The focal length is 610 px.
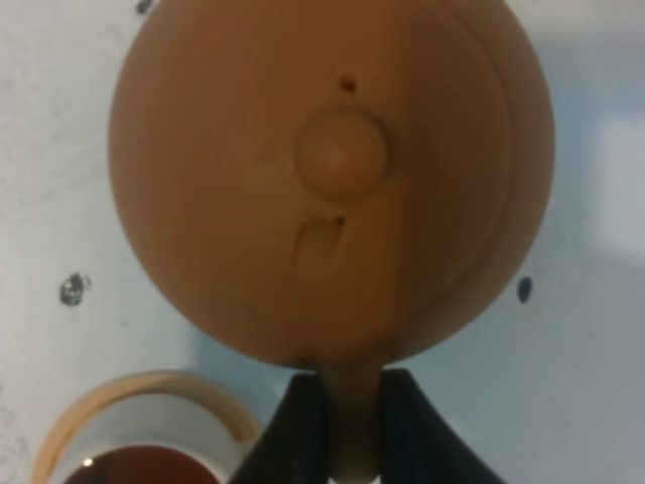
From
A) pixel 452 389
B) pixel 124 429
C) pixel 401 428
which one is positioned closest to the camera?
pixel 401 428

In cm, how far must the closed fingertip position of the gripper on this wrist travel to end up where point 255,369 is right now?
8.9

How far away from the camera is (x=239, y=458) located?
179 mm

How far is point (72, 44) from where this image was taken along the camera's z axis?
0.612 feet

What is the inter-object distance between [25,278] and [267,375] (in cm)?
8.1

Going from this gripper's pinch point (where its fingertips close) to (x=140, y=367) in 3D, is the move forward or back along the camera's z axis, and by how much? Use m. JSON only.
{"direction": "forward", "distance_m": 0.077}

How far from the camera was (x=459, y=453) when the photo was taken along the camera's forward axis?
8.6cm

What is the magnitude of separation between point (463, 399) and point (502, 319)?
32 millimetres

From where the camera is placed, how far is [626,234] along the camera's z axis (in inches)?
9.00

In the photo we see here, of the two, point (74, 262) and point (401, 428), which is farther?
point (74, 262)

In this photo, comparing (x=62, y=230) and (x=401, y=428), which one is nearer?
(x=401, y=428)

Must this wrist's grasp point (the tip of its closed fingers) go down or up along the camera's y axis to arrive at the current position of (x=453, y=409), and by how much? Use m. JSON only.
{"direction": "down", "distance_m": 0.030}

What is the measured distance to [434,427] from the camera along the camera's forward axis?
9.3 cm

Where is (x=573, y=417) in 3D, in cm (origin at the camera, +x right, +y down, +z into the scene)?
(9.2, 6.5, 22.9)

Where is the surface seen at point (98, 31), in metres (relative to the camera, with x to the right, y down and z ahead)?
(-0.068, -0.064, 0.187)

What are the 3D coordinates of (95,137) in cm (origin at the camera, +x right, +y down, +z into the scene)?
(-7.1, -3.2, 19.0)

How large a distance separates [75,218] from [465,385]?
0.14 meters

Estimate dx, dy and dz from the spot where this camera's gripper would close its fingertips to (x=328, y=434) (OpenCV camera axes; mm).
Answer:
(-2, 3, -14)

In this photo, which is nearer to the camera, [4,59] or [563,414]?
[4,59]

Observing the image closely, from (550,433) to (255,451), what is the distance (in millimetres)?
172

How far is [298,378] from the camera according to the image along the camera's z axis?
11.2cm

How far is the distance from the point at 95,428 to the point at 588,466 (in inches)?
6.91

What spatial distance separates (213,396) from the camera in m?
0.20

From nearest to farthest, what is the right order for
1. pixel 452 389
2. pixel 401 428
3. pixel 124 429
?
1. pixel 401 428
2. pixel 124 429
3. pixel 452 389

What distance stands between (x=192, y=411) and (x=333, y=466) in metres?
0.09

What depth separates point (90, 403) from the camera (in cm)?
19.2

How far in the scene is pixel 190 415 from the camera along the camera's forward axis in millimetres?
183
